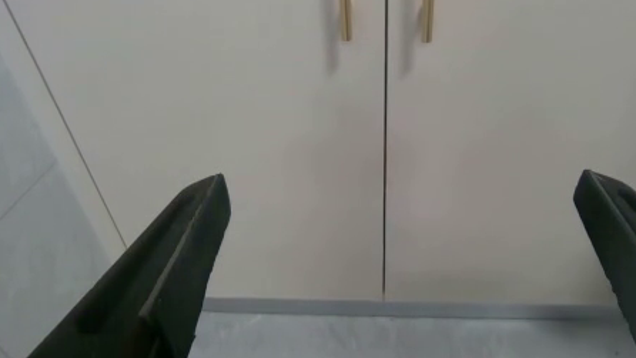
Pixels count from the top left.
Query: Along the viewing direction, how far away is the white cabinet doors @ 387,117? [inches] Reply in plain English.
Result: The white cabinet doors @ 387,117 have a depth from the camera of 20.5 in.
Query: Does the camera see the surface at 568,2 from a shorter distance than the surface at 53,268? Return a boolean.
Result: True
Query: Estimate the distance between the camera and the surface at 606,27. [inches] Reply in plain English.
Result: In this image, the depth of the surface at 606,27 is roughly 16.8 in.
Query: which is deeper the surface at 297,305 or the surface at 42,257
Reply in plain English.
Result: Seen from the camera, of the surface at 297,305 and the surface at 42,257 the further one is the surface at 297,305.
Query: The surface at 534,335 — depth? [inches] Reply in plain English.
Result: The estimated depth of the surface at 534,335 from the camera is 29.7 in.
